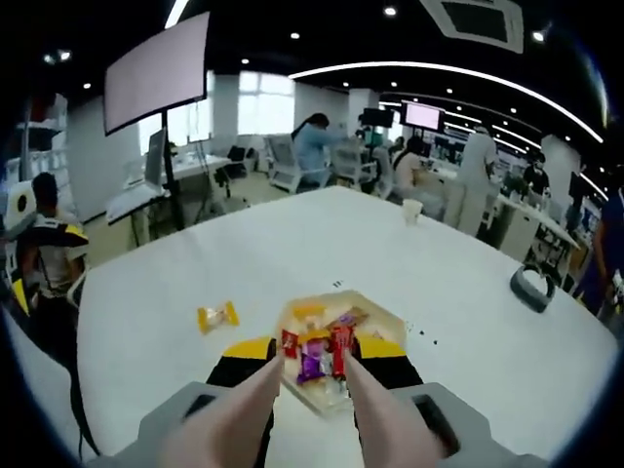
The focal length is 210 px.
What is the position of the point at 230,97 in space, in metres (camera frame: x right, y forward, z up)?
(-1.961, 3.618, 3.344)

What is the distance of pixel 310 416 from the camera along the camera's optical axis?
192 millimetres

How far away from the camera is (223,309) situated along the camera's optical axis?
32.4cm

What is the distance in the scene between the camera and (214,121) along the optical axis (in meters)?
3.687

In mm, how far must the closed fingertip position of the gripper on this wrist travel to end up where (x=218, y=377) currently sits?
84

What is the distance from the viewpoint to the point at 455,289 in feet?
1.330

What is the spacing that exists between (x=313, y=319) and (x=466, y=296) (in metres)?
0.366

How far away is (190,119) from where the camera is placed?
3.221 m

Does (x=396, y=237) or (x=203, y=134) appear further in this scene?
(x=203, y=134)

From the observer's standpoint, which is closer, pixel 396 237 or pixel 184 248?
pixel 184 248

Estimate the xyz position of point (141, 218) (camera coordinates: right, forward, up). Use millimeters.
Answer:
(-1674, 1463, 219)

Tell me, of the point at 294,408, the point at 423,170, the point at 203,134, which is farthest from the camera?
the point at 203,134

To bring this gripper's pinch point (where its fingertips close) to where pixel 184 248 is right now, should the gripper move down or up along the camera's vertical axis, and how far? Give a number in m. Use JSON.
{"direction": "up", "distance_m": 0.037}

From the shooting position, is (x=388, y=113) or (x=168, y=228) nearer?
(x=168, y=228)

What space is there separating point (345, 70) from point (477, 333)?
5.964 meters

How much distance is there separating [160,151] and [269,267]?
0.598 metres

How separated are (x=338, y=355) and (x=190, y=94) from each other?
77.1 cm

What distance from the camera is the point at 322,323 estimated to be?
318 millimetres

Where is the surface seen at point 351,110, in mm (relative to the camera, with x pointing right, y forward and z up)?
(1098, 5328, 3996)

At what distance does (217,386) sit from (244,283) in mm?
372

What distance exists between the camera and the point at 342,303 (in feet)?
1.156

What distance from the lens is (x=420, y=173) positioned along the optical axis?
200.1 centimetres

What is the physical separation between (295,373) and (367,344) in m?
0.199

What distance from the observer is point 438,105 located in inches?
170.03

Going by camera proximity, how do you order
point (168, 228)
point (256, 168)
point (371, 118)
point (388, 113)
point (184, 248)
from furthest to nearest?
point (256, 168) > point (371, 118) > point (388, 113) > point (168, 228) > point (184, 248)

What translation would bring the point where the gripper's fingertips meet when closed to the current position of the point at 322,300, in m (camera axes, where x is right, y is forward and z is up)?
(0.000, 0.217, -0.046)

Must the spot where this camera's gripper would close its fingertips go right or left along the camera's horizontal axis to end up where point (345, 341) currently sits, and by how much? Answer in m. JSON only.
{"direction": "right", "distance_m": 0.032}
